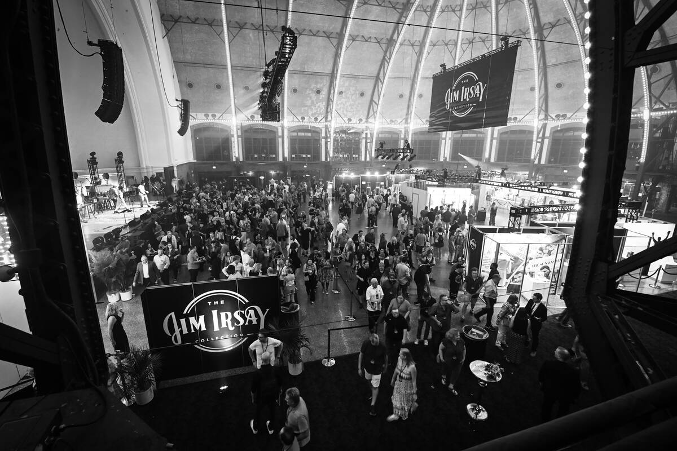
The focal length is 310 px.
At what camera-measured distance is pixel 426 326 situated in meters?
6.91

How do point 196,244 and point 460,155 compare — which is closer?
point 196,244

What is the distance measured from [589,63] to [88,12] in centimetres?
2011

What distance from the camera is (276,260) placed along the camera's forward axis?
338 inches

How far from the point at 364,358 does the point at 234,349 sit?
2560 mm

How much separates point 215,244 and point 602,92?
9028 mm

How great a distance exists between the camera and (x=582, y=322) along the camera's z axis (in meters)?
2.51

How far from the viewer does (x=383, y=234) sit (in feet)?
31.7

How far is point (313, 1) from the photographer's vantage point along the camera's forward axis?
23.1 metres

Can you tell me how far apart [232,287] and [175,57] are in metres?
25.6

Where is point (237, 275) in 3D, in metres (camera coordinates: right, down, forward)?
(-2.33, 1.16, 7.18)

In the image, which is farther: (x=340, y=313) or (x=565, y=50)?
(x=565, y=50)

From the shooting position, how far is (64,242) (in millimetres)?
2074

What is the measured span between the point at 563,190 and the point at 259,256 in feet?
47.8

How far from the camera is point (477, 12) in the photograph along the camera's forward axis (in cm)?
2469

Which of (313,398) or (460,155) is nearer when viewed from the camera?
(313,398)

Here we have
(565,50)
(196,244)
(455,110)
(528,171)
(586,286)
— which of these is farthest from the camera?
(528,171)

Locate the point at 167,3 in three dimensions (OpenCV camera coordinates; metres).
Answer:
(-11.75, -15.32, 21.44)

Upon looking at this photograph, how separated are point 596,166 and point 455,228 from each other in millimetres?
10605

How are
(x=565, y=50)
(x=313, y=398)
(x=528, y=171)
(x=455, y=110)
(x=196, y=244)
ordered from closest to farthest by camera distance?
(x=313, y=398) → (x=196, y=244) → (x=455, y=110) → (x=565, y=50) → (x=528, y=171)

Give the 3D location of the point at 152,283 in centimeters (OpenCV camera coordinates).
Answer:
(-504, 156, 841)

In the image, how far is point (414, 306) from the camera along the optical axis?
8141 millimetres

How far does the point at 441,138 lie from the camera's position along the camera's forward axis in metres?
33.0
